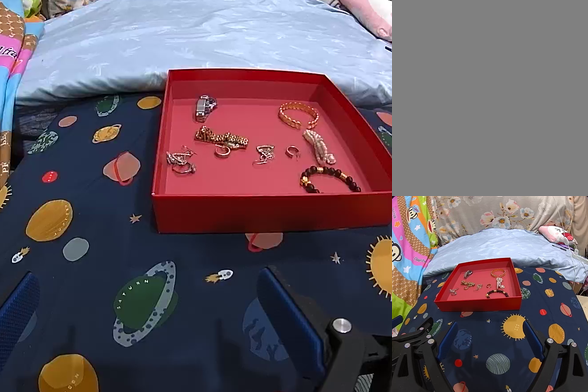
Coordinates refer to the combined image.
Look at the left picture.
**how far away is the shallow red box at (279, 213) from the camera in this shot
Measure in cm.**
Around 21.2 centimetres

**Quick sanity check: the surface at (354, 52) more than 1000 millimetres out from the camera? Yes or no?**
No

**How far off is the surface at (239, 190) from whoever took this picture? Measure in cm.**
Around 26.9 centimetres

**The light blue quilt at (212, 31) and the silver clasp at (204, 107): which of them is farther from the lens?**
The light blue quilt

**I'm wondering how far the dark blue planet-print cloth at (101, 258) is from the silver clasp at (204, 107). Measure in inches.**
Around 9.0 inches

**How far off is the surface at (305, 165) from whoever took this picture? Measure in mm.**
Around 293 millimetres

